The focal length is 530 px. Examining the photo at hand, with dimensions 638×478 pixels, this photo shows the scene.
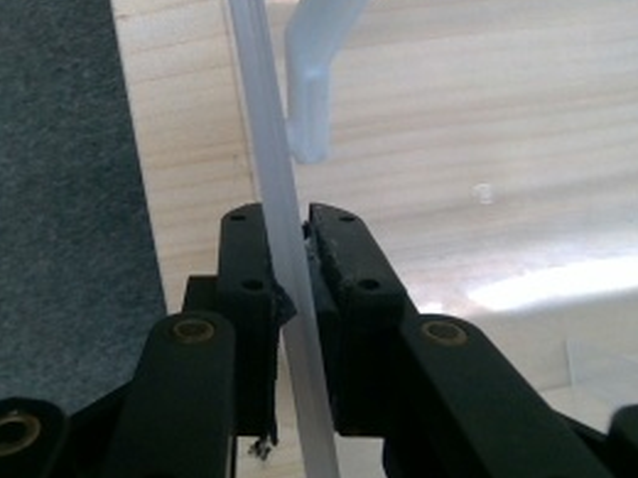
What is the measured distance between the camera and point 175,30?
6.44 inches

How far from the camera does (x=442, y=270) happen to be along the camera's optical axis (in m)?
0.182

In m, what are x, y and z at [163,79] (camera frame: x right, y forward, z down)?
(-0.050, 0.164, -0.051)

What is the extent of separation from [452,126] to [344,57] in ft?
0.137

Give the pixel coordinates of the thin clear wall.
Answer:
[263, 87]

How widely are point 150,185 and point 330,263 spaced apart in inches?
3.77

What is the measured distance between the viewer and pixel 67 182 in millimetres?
746

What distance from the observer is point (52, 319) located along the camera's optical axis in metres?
0.755

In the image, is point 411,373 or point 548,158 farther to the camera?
point 548,158

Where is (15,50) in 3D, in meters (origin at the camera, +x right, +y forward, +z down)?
(-0.446, 0.722, -0.279)

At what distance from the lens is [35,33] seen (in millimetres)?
726

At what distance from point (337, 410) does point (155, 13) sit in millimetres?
137

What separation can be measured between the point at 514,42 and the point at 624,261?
81 millimetres

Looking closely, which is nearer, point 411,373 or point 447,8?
point 411,373

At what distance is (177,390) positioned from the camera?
61mm

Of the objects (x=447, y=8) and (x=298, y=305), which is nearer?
(x=298, y=305)

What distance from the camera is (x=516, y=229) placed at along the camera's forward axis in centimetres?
18.6

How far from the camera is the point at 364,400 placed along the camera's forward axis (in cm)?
8.4
